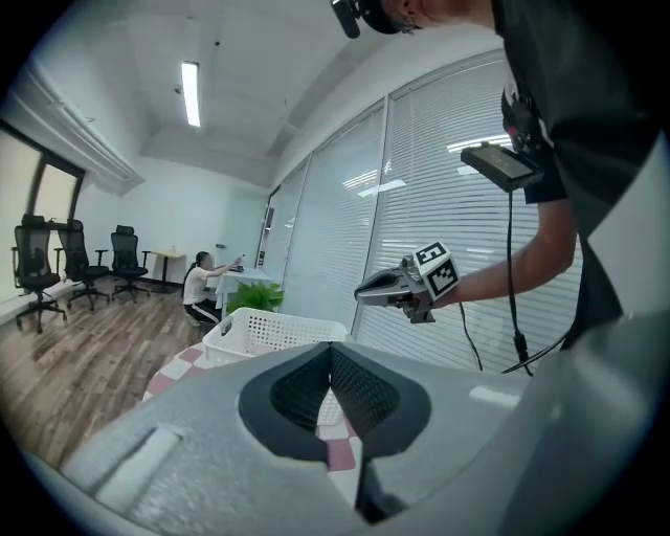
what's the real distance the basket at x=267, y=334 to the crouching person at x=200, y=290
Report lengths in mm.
Around 1831 mm.
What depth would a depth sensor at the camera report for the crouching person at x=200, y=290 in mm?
It's 1638 mm away.
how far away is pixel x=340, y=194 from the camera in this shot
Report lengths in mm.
1080 mm from the camera.
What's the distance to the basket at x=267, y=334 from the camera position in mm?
I'd estimate 498 mm.
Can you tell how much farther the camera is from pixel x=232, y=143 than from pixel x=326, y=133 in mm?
Depth difference is 1248 mm.
